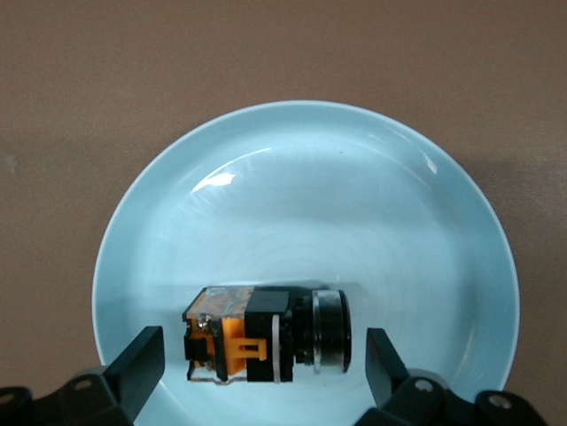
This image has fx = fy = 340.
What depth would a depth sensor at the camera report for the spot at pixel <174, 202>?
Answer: ~15.6 cm
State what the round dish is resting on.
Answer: The dish is resting on a plain brown surface.
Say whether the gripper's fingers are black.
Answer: Yes, both of the gripper's fingers are black.
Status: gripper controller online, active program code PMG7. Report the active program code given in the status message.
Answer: PMG7
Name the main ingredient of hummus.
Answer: Chickpeas
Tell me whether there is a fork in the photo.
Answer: No, there isn't.
